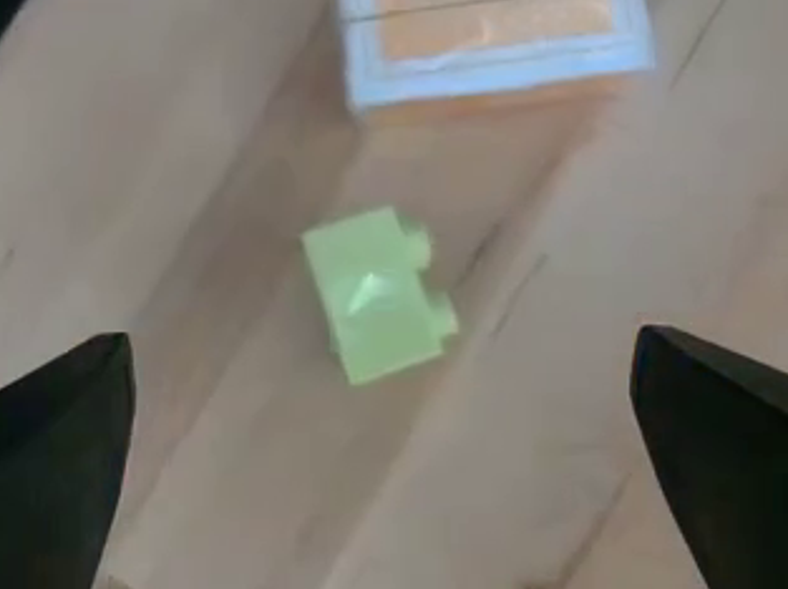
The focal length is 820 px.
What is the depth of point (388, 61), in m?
0.18
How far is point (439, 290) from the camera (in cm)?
19.1
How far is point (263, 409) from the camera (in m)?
0.19
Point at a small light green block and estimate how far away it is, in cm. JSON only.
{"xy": [394, 320], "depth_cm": 16.2}
